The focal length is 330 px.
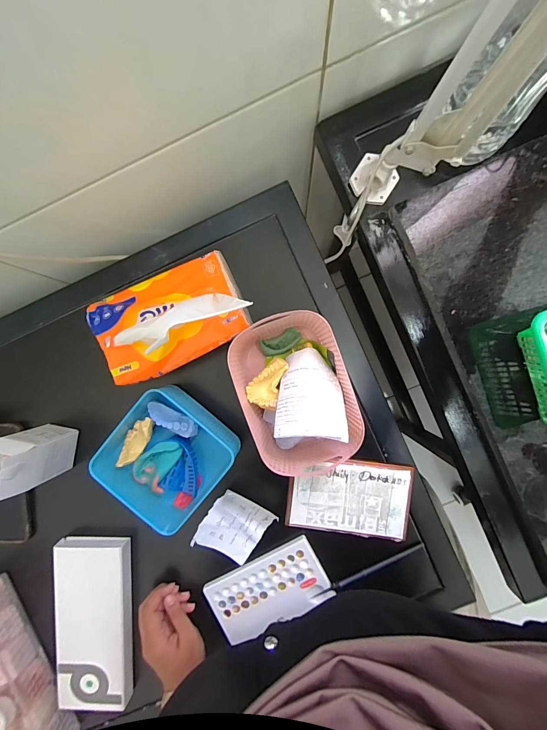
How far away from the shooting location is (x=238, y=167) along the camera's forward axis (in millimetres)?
431

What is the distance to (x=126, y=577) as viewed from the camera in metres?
0.440

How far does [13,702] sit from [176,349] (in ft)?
1.549

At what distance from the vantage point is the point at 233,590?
43.7cm

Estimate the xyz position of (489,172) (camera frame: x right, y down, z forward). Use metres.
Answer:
(0.229, -0.205, 0.356)

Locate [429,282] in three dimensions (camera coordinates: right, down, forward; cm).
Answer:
(16.9, -8.9, 36.3)

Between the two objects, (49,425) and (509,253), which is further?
(49,425)

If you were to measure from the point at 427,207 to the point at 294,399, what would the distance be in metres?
0.253

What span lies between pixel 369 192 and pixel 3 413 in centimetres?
59.7

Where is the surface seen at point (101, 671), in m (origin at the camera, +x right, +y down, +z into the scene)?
(-0.220, 0.392, 0.428)

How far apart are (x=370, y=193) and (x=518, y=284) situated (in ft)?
0.612

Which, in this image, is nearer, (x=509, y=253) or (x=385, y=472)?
(x=509, y=253)

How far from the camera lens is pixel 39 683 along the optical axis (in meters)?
0.431

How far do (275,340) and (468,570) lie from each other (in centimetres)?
48.5

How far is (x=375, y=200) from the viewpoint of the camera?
0.371 m

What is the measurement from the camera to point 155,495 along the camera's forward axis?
42.8cm

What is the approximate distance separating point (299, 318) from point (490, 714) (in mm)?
357

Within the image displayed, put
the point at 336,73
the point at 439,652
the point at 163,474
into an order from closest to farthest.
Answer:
the point at 439,652 < the point at 336,73 < the point at 163,474

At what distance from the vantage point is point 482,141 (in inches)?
13.22

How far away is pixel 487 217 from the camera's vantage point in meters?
0.357

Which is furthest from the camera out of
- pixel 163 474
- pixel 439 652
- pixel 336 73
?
pixel 163 474

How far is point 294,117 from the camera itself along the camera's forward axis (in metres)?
0.372

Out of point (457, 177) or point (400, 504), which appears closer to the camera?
point (457, 177)
